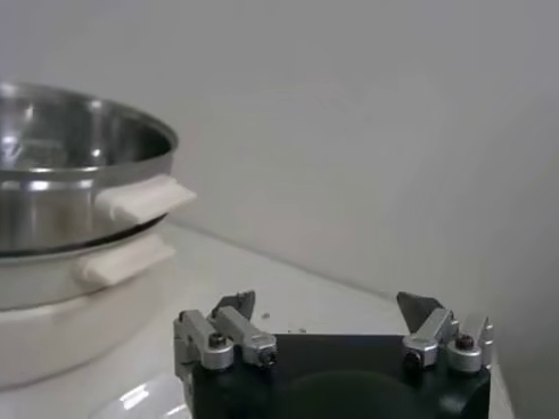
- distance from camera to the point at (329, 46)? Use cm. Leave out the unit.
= 51.9
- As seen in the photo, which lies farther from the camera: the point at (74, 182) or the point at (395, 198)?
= point at (395, 198)
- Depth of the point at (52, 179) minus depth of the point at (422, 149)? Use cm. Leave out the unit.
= -24.7
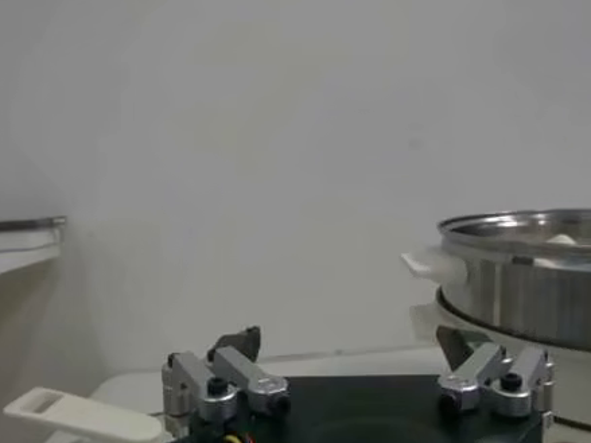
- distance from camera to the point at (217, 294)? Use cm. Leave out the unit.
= 69.5
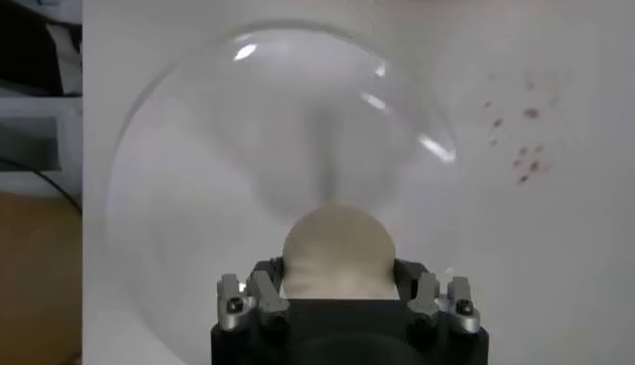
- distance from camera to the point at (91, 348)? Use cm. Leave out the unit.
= 30.8
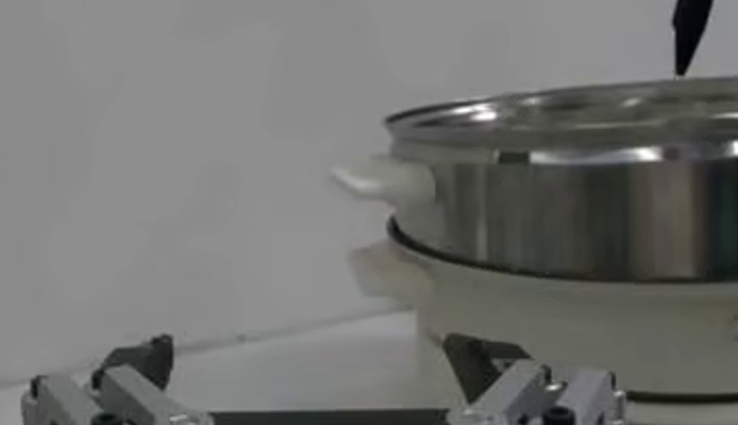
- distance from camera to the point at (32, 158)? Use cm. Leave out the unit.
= 59.9
